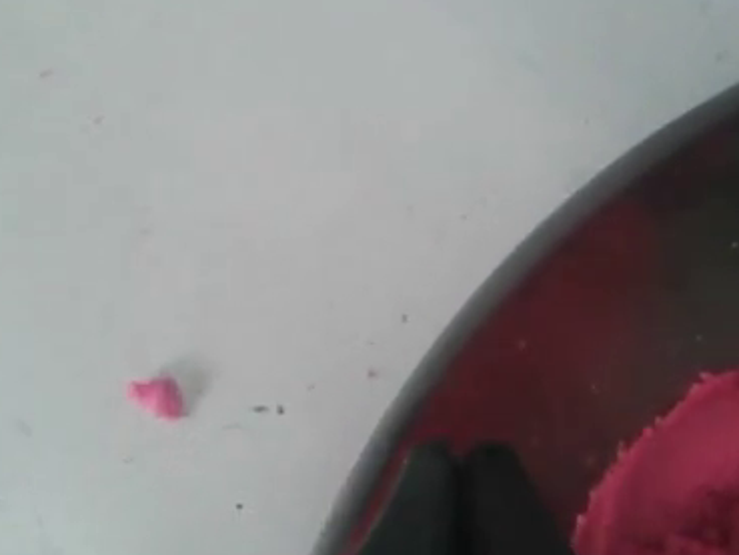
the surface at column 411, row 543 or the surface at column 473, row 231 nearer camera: surface at column 411, row 543
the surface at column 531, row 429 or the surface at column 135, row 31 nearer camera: surface at column 531, row 429
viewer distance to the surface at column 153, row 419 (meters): 0.155
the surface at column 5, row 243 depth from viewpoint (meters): 0.161
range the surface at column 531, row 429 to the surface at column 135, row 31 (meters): 0.091
